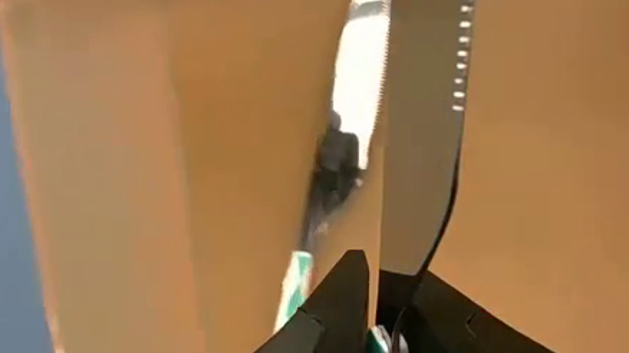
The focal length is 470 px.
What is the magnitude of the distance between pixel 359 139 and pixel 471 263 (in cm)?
6.2

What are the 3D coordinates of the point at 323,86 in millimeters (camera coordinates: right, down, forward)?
(4, -33, 175)

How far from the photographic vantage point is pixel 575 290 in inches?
6.44

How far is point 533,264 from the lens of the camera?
16.7 centimetres

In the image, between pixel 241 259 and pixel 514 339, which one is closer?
pixel 514 339

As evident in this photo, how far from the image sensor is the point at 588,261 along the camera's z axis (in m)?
0.16

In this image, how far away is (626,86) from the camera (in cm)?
15.5

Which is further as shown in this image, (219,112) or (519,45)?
(219,112)

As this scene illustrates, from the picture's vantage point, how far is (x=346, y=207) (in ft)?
0.58

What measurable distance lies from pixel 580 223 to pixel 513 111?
47 millimetres

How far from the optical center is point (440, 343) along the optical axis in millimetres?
65

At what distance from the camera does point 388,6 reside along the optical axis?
16.7cm

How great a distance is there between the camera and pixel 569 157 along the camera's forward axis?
16.3cm

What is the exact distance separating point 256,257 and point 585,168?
0.13 metres

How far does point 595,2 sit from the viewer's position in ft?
0.51

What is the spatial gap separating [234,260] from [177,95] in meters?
0.07

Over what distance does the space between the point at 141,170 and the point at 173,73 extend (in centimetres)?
4.0

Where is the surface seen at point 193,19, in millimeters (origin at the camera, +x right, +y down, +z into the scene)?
(-47, -61, 186)

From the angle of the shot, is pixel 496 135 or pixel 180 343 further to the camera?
pixel 180 343

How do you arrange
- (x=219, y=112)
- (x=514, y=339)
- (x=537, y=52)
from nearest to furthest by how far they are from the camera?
(x=514, y=339) → (x=537, y=52) → (x=219, y=112)

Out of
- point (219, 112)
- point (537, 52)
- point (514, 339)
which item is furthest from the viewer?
point (219, 112)

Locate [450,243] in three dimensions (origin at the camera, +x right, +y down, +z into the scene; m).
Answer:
(0.051, 0.025, 0.172)

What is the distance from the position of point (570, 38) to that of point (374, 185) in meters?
0.09
